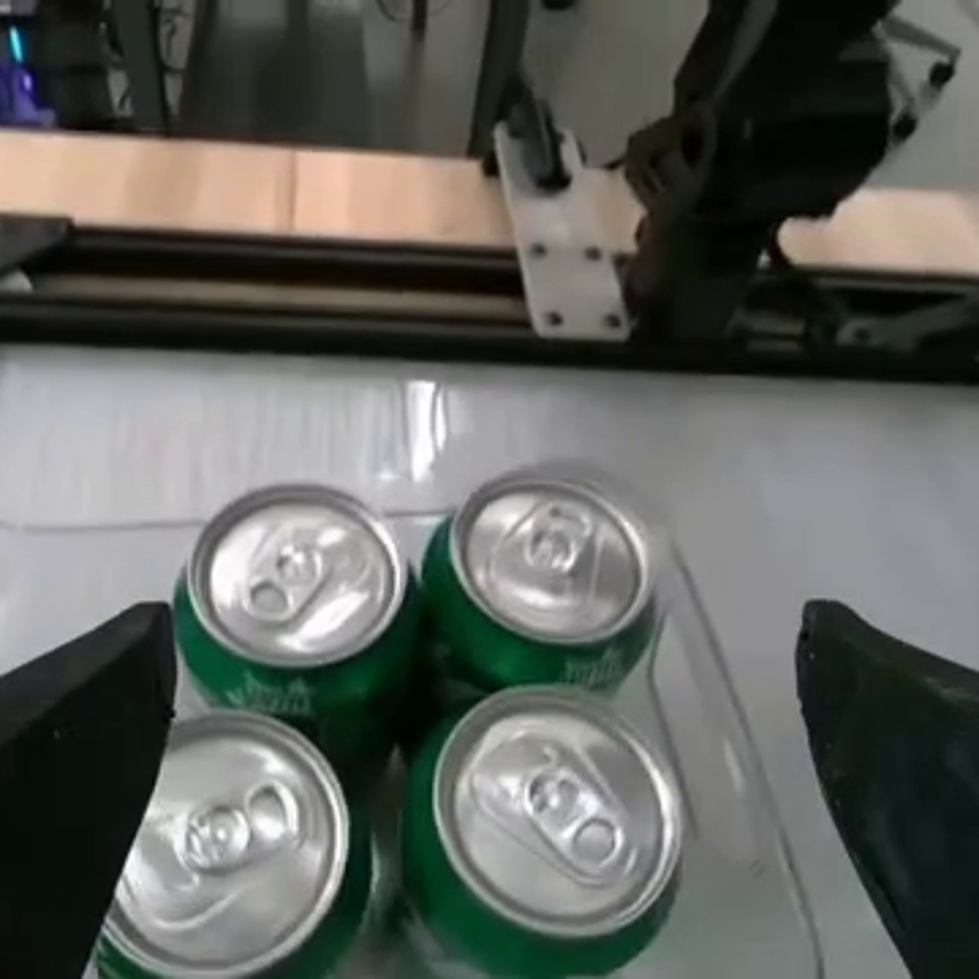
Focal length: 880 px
- Putting the green can at (545, 817) into the spot the silver-topped can at (297, 602) currently occupies means moving it which way in the image, right or left?
= left
- If someone at the camera is told to take the leftmost of the two, which do they pick, the silver-topped can at (297, 602) or the green can at (545, 817)?
= the silver-topped can
